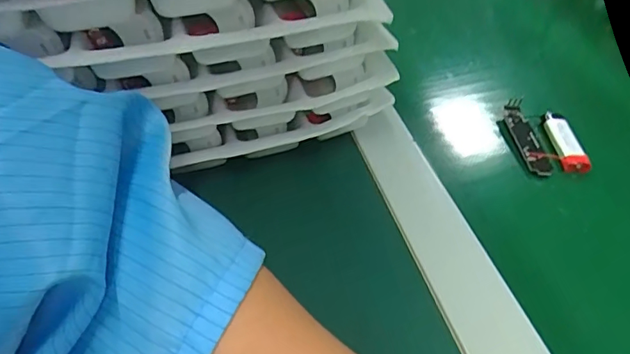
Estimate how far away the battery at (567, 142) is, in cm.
35.5
